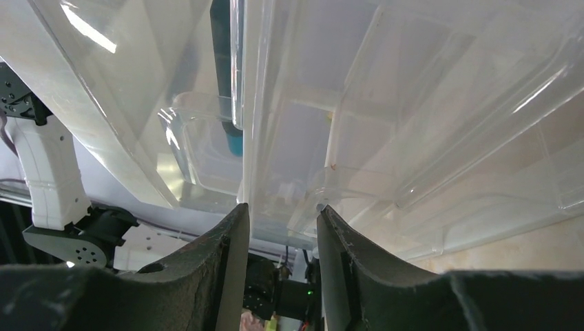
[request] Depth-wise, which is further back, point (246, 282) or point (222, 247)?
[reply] point (246, 282)
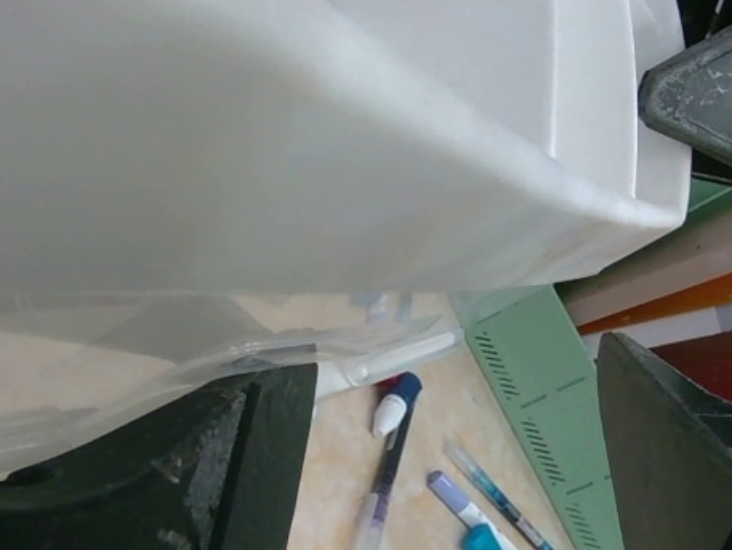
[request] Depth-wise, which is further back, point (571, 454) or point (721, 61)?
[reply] point (571, 454)
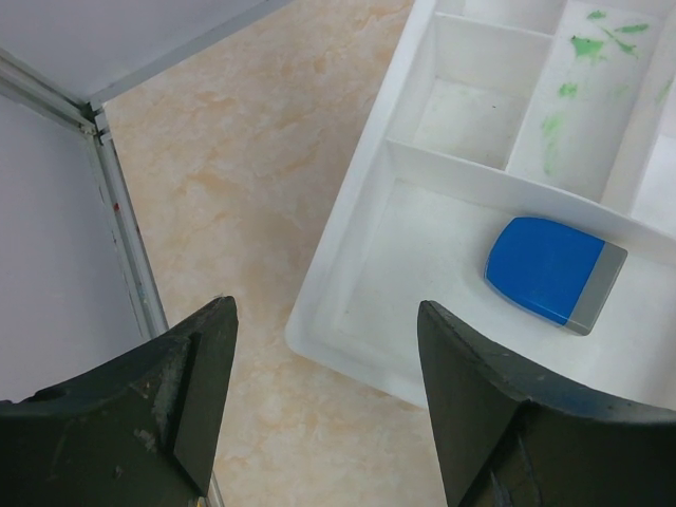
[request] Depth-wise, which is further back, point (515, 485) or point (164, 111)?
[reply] point (164, 111)
